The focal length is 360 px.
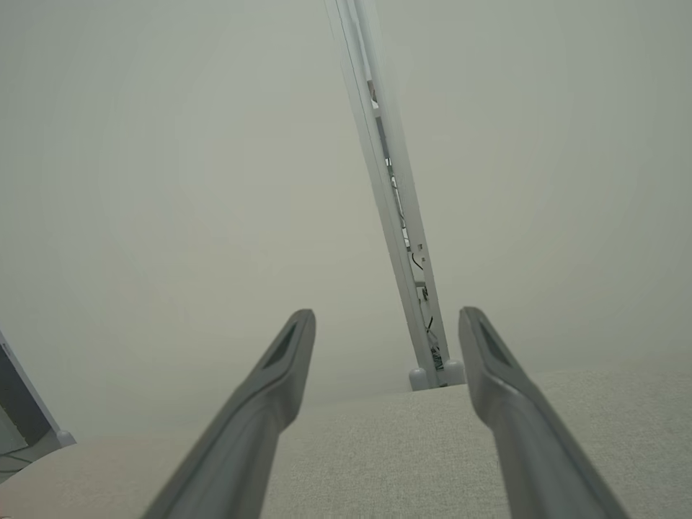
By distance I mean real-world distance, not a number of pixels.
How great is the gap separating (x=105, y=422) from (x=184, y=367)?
0.30m

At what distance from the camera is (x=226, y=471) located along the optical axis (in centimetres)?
6.1

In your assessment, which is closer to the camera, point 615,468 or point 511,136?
point 615,468

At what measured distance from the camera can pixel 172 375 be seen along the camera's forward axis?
833 millimetres

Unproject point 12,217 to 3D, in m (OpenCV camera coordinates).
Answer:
(-0.699, -0.087, 0.801)

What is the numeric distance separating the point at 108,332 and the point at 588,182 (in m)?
1.02

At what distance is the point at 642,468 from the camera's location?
9.60 inches

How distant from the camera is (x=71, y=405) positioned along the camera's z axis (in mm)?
914

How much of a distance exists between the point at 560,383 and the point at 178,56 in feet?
2.56

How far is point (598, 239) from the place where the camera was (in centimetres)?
59.2

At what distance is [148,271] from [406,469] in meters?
0.68

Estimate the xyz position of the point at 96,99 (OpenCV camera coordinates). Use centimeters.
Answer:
(-45.3, -29.1, 70.4)

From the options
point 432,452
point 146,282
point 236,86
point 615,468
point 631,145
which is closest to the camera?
point 615,468

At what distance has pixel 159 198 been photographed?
2.408ft

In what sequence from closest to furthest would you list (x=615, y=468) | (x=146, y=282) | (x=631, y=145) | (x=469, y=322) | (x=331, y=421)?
(x=469, y=322), (x=615, y=468), (x=331, y=421), (x=631, y=145), (x=146, y=282)

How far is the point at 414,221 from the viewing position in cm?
66.5

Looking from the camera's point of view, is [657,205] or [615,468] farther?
[657,205]

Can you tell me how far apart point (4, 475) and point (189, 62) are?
157.5 centimetres

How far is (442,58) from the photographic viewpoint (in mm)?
584

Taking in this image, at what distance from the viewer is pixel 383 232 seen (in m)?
0.68

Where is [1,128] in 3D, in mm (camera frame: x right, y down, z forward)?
(-674, -255, 754)

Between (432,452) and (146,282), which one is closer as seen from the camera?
(432,452)

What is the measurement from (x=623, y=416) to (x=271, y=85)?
0.69 m
